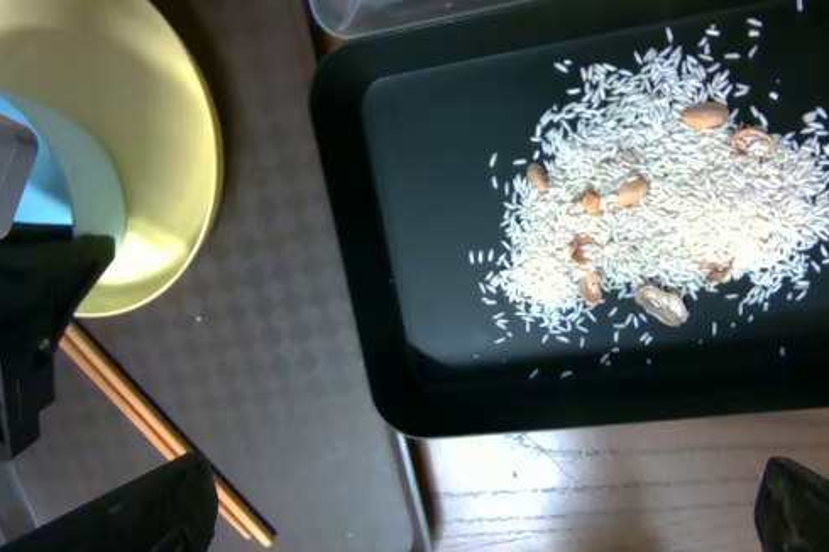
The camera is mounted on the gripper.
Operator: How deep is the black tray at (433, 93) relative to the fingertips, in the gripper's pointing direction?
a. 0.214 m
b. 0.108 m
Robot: a
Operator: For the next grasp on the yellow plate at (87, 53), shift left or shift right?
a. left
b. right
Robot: a
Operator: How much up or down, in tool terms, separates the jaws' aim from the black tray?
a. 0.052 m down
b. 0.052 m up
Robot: b
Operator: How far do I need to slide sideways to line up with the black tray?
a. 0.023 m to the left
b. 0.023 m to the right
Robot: a
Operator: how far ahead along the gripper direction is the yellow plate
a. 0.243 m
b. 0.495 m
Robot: a
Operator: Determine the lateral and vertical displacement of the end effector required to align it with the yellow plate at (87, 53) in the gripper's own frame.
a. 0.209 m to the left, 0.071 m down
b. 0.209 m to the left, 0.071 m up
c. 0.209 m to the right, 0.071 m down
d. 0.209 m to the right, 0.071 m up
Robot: b
